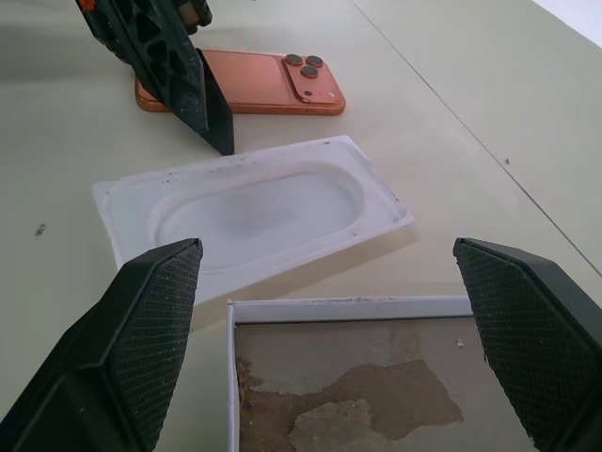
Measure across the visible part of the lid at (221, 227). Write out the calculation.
Actual size ≈ 17.3 cm
Edges: (114, 250), (392, 193)
Size in the image = √((392 − 114)² + (250 − 193)²) = 284 px
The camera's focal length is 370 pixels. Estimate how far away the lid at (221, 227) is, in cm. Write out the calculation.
Distance = focal length × actual size ÷ size in the image = 370 × 17.3 ÷ 284 = 22.5 cm
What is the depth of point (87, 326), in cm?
6.0
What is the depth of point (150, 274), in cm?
7.1
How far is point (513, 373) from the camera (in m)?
0.075
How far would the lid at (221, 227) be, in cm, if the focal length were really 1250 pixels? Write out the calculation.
Distance = focal length × actual size ÷ size in the image = 1250 × 17.3 ÷ 284 = 76.1 cm
